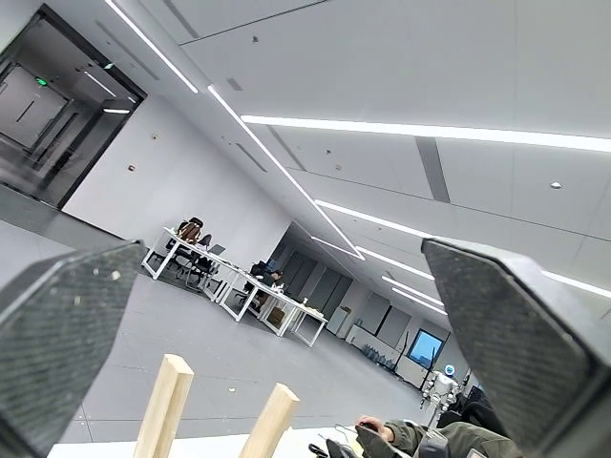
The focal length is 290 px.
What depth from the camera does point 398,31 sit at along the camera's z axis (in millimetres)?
1842

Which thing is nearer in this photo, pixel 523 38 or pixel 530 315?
pixel 530 315

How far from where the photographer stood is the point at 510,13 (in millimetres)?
1469

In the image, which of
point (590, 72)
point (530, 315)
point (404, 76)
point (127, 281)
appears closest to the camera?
point (530, 315)

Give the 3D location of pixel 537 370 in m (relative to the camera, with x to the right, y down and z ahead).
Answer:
(0.051, 0.029, 0.062)

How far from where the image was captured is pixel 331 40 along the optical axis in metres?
2.15

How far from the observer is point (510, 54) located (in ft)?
5.38

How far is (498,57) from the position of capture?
168.7 cm

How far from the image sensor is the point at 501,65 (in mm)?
1715

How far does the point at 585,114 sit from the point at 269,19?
87.87 inches

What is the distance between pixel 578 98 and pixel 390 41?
116.0 centimetres

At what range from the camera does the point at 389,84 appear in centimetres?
222.5

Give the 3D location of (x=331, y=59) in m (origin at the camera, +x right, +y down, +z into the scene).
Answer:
(0.251, -1.418, 2.299)

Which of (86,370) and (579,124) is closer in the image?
(86,370)

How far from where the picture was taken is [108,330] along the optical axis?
8.7cm

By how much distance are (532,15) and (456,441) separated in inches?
77.39

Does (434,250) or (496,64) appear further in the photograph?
(496,64)

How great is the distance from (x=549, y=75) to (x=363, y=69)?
3.844 feet

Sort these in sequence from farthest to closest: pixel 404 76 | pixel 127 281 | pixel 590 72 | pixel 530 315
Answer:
pixel 404 76 > pixel 590 72 > pixel 127 281 > pixel 530 315

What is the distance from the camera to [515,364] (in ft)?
0.22

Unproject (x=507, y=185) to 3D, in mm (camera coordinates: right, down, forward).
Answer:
(1786, -453, 2493)

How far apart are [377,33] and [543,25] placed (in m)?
0.91

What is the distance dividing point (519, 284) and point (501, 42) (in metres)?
2.18
